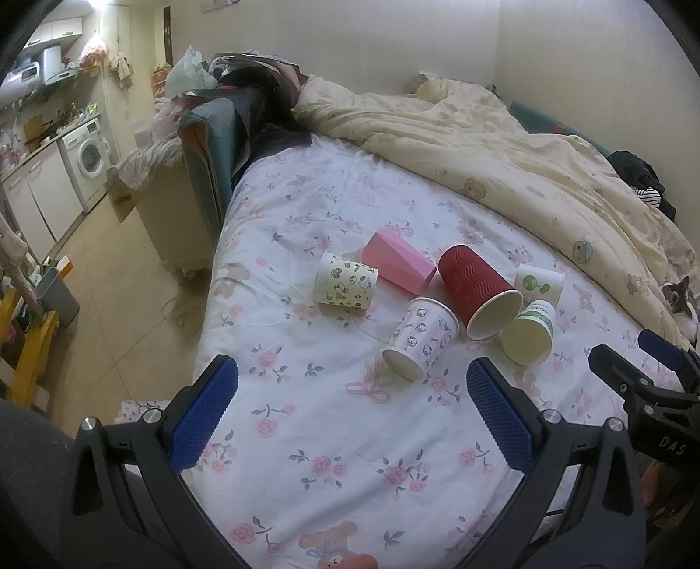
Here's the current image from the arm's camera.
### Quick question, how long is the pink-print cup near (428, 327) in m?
0.09 m.

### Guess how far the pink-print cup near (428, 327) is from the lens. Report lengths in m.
0.27 m.

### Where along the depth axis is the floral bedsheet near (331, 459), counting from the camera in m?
0.21 m.

